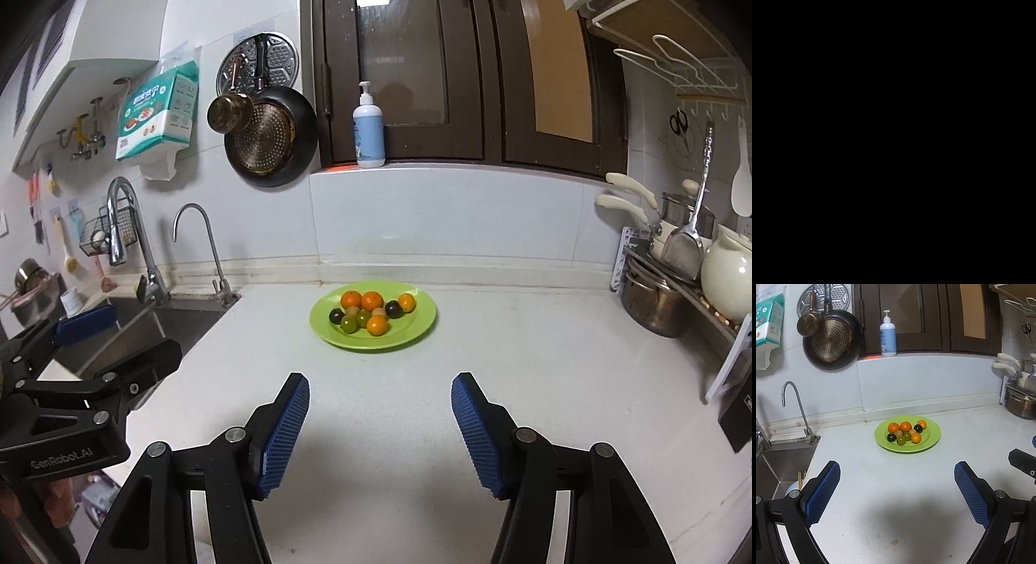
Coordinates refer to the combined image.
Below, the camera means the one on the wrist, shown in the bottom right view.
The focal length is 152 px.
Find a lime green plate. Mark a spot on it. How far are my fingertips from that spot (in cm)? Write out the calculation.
Where the fingertips would meet: pixel (897, 460), depth ≈ 13.1 cm
Lime green plate: pixel (931, 437), depth ≈ 45.9 cm
Ahead = object depth - fingertip depth = 45.9 - 13.1 = 32.8 cm
Right of the fingertips ≈ 10.7 cm
Down from the fingertips ≈ 1.6 cm
Straight-line distance = √(ahead² + right² + down²) = √(32.8² + 10.7² + 1.6²) = 34.5 cm
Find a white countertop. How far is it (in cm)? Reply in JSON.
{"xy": [899, 499], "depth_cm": 28.8}
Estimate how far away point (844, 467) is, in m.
0.379
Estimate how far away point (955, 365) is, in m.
0.569
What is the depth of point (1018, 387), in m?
0.542
